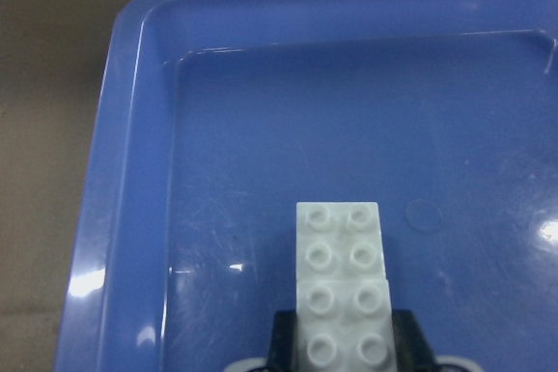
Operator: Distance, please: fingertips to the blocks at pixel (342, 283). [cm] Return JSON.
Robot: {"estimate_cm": 2.3}
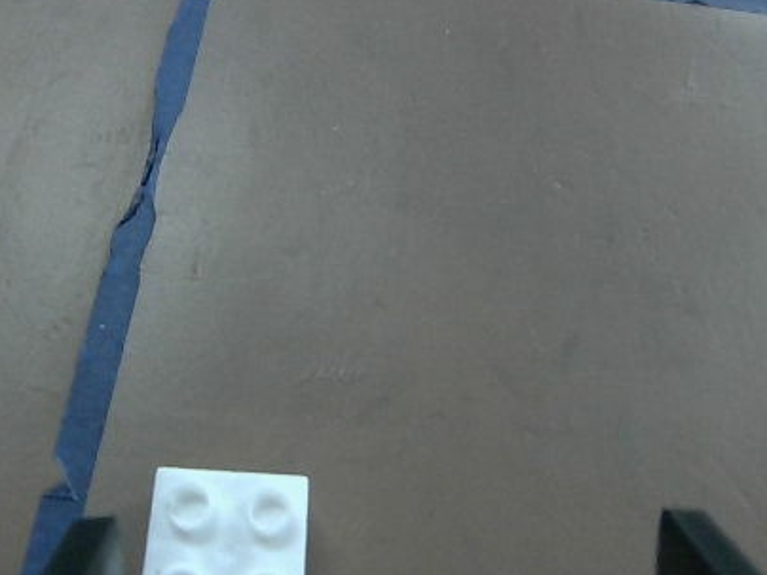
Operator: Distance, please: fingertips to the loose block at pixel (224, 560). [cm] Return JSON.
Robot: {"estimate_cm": 3.5}
